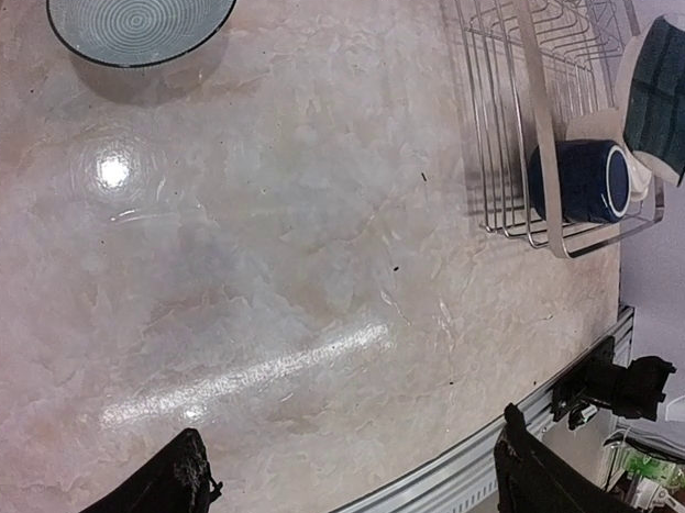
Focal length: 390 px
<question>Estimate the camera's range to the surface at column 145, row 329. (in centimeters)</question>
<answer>Close to 23.4cm.</answer>
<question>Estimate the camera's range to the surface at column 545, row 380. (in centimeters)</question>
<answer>The camera is 46.6cm from the surface at column 545, row 380.</answer>
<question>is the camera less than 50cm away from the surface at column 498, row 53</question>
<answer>Yes.</answer>
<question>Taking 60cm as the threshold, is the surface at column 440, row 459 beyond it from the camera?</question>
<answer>No.</answer>
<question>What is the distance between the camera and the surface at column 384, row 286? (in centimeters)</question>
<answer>Depth: 31.9cm.</answer>
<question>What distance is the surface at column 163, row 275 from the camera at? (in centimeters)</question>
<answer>Maybe 23.7cm.</answer>
